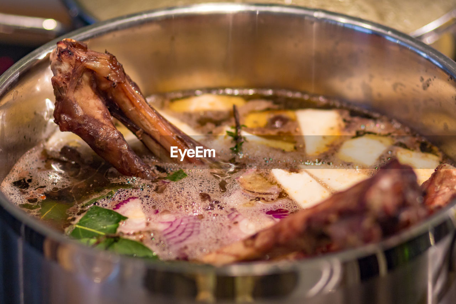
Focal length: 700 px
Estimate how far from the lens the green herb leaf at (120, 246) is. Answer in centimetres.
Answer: 32.2
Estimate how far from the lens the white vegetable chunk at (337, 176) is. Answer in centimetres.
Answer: 39.1
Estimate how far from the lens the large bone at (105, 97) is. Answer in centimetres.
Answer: 37.4
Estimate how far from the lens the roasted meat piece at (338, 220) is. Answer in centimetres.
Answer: 28.0
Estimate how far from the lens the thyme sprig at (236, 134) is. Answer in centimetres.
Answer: 42.8
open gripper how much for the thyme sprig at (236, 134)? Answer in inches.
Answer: 0.4
